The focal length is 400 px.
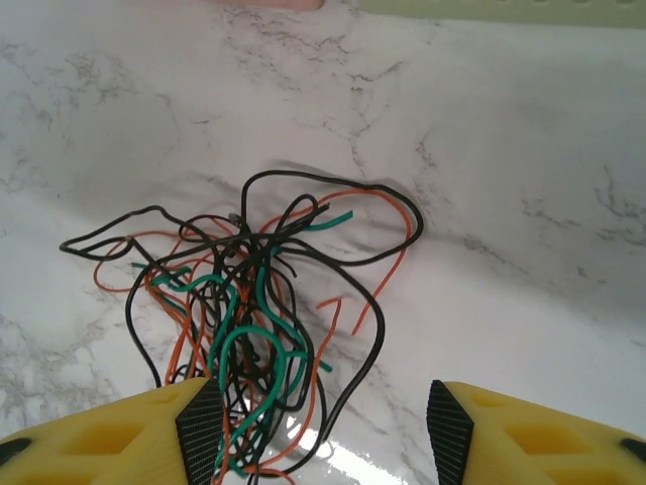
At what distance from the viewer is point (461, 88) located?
190 mm

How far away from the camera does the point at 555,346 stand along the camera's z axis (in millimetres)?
163

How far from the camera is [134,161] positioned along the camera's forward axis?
0.28 meters

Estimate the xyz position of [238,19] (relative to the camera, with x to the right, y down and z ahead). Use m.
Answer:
(-0.054, -0.144, 0.252)

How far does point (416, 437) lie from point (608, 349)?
8.8cm

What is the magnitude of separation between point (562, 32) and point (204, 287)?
22.0 centimetres

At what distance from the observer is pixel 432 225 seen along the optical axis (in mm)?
189

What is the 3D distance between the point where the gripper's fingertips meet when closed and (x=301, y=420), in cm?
12.5

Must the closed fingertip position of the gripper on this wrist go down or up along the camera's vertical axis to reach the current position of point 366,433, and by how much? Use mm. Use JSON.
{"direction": "down", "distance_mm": 55}

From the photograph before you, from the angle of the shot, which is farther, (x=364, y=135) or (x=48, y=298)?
(x=48, y=298)

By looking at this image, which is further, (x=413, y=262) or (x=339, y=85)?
(x=339, y=85)

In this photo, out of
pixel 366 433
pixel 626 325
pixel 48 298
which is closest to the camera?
pixel 626 325

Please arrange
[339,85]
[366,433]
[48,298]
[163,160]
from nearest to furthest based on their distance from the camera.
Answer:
1. [366,433]
2. [339,85]
3. [163,160]
4. [48,298]

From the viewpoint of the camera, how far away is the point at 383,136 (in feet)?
0.67

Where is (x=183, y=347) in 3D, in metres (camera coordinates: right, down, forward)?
(-0.085, 0.062, 0.241)

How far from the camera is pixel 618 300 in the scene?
0.512ft

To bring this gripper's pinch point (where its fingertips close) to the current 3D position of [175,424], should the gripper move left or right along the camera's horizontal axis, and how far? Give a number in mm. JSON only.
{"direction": "left", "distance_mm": 26}

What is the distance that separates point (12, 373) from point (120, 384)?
11.9cm

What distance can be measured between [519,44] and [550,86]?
0.083 feet

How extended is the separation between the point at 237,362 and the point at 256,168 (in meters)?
0.11

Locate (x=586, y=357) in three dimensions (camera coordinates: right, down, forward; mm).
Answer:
(106, 45, 158)

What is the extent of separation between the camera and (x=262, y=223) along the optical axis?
22.8cm

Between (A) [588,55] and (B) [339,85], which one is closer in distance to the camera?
(A) [588,55]

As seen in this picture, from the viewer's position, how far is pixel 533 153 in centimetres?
17.4

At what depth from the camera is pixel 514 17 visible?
17.8cm

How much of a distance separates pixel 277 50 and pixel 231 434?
0.710ft

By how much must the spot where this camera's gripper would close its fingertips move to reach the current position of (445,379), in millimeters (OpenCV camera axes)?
(55, 25, 86)
